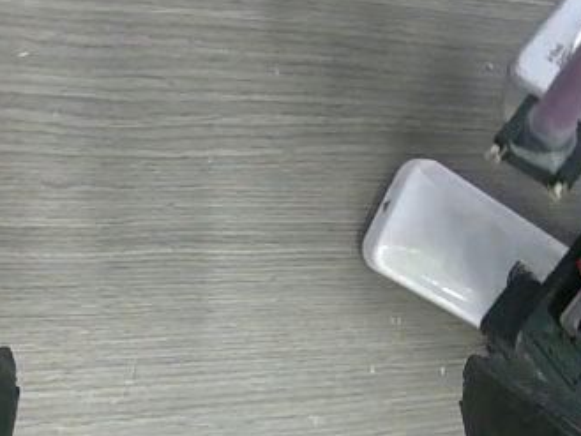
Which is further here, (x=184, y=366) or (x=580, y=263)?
(x=184, y=366)

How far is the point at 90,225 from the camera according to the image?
0.896ft

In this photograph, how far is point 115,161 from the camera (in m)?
0.275

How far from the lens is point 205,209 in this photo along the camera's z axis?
28.9 cm

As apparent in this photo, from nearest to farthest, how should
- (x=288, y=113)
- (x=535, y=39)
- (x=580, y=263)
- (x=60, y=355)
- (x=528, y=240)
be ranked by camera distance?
(x=535, y=39)
(x=580, y=263)
(x=60, y=355)
(x=288, y=113)
(x=528, y=240)

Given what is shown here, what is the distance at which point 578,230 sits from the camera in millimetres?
356

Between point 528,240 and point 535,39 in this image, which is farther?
point 528,240

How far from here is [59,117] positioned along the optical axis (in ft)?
0.875

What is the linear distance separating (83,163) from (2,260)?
0.045 metres

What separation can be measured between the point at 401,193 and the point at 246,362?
0.300 feet

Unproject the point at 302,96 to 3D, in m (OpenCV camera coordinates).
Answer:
(0.004, -0.047, 0.301)

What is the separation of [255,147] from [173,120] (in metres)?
0.033

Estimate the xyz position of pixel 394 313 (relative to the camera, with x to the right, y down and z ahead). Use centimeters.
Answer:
(4.3, 4.1, 32.3)

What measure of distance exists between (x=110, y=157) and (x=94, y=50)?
38 millimetres

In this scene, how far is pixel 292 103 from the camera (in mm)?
299

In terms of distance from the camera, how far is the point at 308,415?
311mm

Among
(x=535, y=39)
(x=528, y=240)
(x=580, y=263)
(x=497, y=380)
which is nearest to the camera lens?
(x=497, y=380)

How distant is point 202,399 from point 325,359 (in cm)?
5.4

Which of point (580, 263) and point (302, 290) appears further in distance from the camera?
point (302, 290)

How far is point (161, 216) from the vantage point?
0.283 m

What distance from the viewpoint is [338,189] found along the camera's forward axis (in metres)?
0.309

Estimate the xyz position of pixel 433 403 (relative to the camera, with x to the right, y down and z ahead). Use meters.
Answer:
(0.062, 0.082, 0.333)
